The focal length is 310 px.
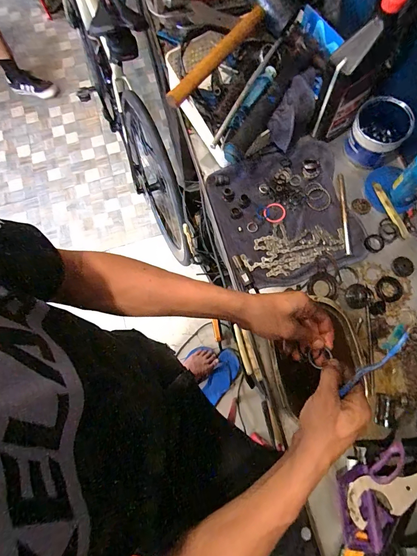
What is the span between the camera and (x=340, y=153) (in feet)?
2.049

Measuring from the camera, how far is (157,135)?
1211 millimetres

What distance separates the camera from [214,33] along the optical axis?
600 millimetres

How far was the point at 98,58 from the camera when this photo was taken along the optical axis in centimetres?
120.4

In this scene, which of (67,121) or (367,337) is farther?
(67,121)

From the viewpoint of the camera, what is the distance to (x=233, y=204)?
0.614 m

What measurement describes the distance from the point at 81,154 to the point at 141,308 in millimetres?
1525

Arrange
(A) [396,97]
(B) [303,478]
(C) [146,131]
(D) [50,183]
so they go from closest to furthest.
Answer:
(B) [303,478] → (A) [396,97] → (C) [146,131] → (D) [50,183]

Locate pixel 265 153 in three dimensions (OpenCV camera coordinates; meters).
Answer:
(0.123, -0.266, 0.637)

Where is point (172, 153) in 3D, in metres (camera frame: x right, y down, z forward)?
(-0.193, -0.685, 1.671)

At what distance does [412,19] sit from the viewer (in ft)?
1.572

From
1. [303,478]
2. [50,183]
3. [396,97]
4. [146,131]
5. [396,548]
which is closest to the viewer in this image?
[303,478]

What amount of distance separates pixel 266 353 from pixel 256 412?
0.922 meters

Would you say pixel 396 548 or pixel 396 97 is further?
pixel 396 97

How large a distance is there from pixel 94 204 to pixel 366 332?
1.426 m

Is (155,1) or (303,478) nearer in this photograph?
(303,478)

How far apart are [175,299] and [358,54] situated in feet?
1.575

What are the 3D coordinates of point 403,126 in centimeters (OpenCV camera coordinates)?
(39.8, -30.8, 59.4)

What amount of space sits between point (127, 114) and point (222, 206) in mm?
828

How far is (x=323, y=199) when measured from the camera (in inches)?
23.90

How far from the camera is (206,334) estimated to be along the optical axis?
1.365 meters

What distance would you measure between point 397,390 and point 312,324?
0.790 ft

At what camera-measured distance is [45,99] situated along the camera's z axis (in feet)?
5.532
